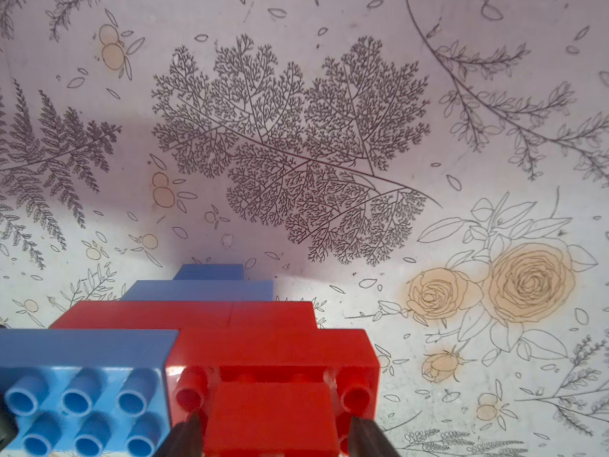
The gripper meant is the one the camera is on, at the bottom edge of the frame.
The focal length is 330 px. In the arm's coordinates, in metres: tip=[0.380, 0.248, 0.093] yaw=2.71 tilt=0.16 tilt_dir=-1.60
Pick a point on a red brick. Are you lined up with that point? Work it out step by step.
Red brick: pixel (271, 456)
Spot straight below the gripper: (289, 446)
Error right in the picture ≈ -0.005 m
Error up in the picture ≈ 0.012 m, after correcting for the viewing angle (in raw pixels, the point is below the landing spot)
Picture right, in the arm's axes = (cos(yaw), sin(yaw)) = (cos(2.71), sin(2.71)) = (-0.908, 0.418)
Picture up, in the arm's axes = (-sin(yaw), cos(yaw)) = (-0.418, -0.908)
Move = error right × picture right + error up × picture up = -0.005 × (-0.908, 0.418) + 0.012 × (-0.418, -0.908) = (0.000, -0.013) m
Target = tip + move = (0.380, 0.248) + (0.000, -0.013) = (0.380, 0.235) m
Distance to move = √(0.000² + (-0.013)²) = 0.013 m
Lined up (within 0.02 m)? 0.013 < 0.02, so yes
